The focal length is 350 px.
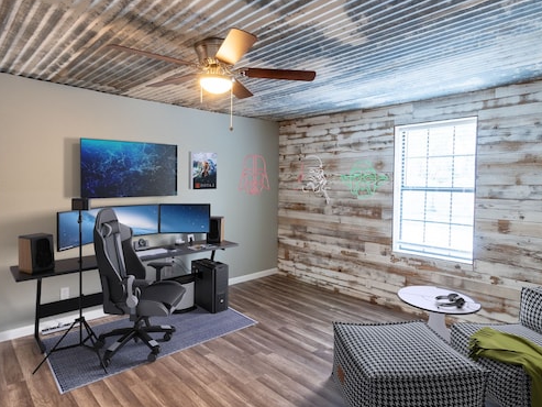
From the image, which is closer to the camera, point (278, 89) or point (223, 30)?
point (223, 30)

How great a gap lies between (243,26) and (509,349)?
251cm

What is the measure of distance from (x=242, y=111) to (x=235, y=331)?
270cm

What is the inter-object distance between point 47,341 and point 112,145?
1944mm

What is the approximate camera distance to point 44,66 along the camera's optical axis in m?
2.88

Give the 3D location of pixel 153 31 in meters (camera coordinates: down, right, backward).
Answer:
(-1.06, -0.72, -2.15)

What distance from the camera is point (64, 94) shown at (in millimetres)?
3419

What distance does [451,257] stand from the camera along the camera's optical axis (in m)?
3.76

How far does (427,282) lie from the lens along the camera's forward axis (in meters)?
3.90

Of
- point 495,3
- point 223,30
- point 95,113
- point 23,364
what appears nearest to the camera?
point 495,3

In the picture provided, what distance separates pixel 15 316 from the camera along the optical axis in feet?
10.8

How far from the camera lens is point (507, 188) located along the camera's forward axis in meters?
3.31

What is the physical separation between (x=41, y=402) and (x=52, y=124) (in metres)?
2.37

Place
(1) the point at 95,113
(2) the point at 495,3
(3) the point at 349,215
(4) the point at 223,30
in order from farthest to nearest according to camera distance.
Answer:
(3) the point at 349,215 → (1) the point at 95,113 → (4) the point at 223,30 → (2) the point at 495,3

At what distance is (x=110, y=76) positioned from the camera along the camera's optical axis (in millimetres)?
3104

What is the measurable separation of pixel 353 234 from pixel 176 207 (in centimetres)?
225

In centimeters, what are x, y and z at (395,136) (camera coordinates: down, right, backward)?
(-78, 146, -411)

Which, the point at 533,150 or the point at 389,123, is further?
the point at 389,123

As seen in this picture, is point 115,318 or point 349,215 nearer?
point 115,318

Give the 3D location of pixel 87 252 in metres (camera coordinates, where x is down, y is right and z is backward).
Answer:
(0.50, -1.88, -3.64)

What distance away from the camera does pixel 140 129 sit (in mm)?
3977

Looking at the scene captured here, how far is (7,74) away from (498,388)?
443cm

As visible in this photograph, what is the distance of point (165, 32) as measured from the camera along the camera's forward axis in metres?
2.16
